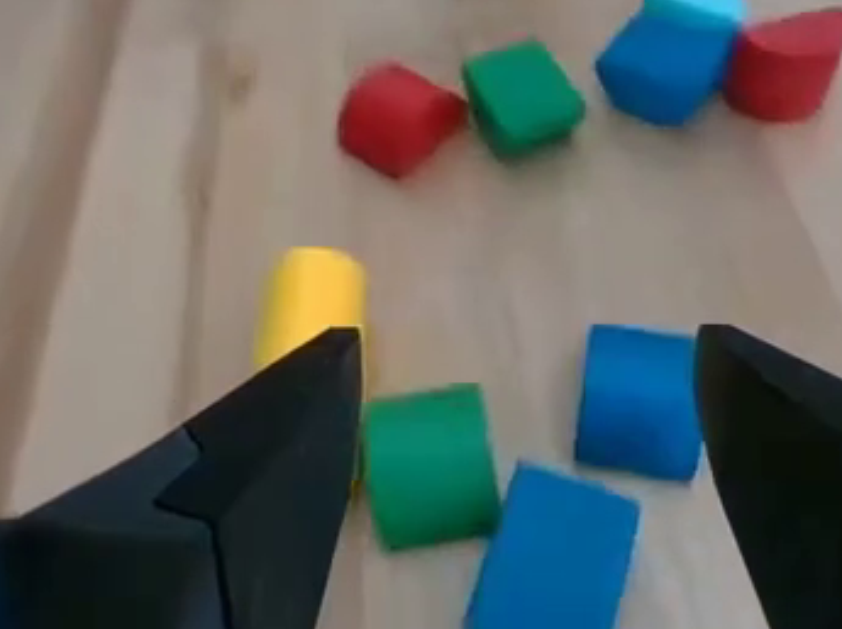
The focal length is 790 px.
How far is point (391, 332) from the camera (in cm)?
23.0
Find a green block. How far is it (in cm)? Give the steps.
Location: (430, 466)
Edges: (416, 392), (440, 541)
Apparent span = √((440 − 416)² + (541 − 392)²) = 151 px
Actual span ≈ 3.5 cm
Depth = focal length × actual span / apparent span = 790 × 3.5 / 151 = 18.3 cm
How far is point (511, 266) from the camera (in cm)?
24.1
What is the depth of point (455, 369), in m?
0.221
